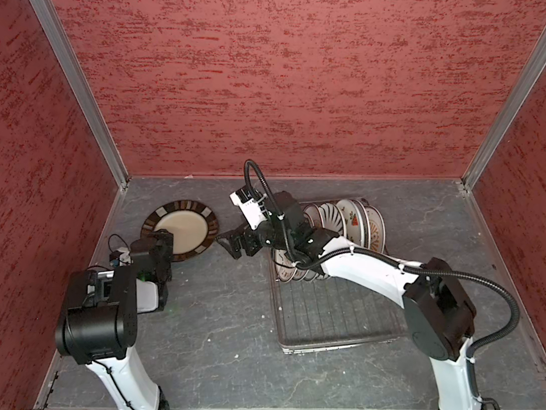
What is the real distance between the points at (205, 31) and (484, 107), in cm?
82.2
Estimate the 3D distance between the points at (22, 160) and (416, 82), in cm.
99.5
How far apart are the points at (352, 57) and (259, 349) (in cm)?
77.3
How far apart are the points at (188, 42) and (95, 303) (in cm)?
67.0
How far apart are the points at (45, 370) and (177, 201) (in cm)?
55.6
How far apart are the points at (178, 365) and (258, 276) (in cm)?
29.8
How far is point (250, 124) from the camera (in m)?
1.108
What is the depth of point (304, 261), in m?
0.674
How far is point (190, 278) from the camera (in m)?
1.003
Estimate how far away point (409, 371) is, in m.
0.842
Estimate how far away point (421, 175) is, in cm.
129.2
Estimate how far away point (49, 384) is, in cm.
85.5
